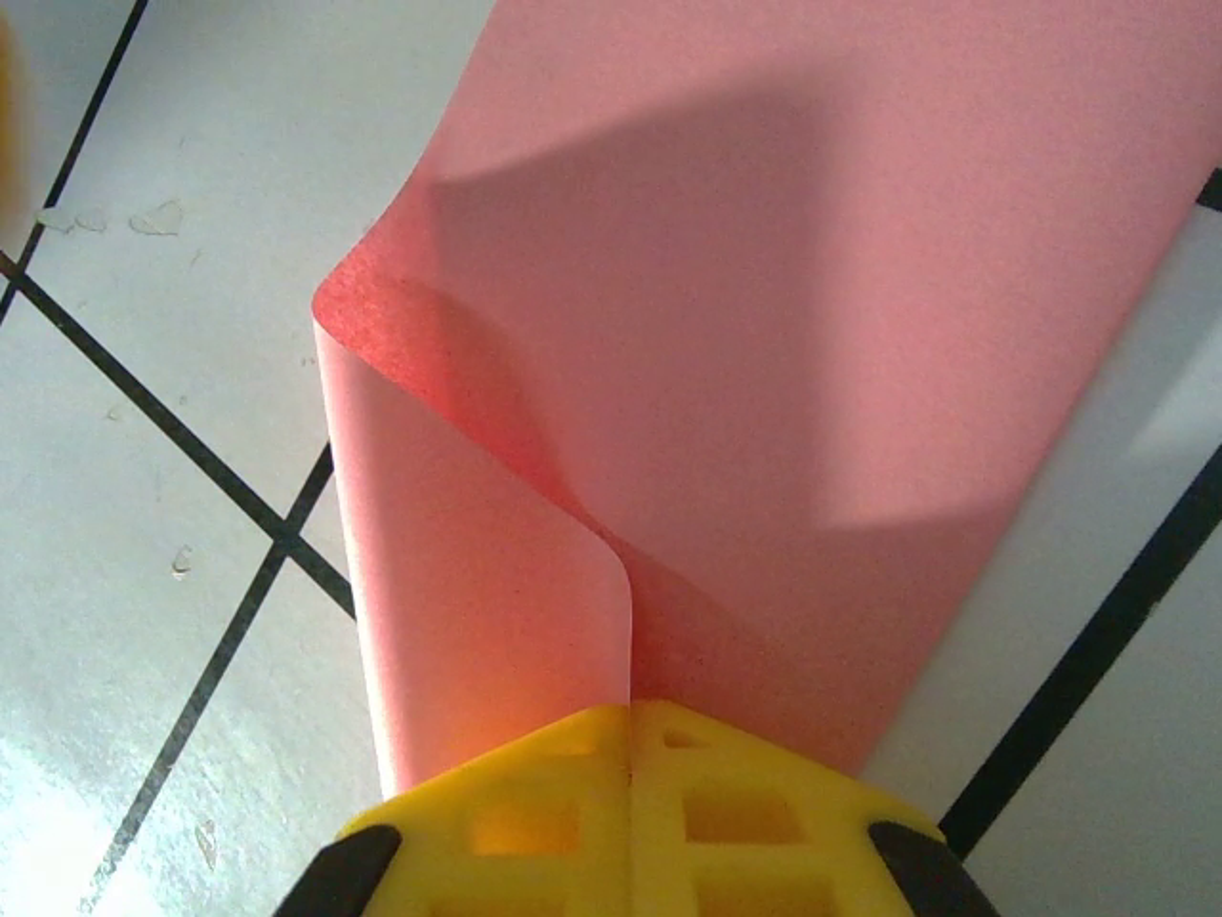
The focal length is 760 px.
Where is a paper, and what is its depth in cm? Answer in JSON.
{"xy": [732, 310], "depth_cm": 9.6}
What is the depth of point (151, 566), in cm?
13.6
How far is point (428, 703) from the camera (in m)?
0.10
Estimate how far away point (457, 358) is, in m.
0.11
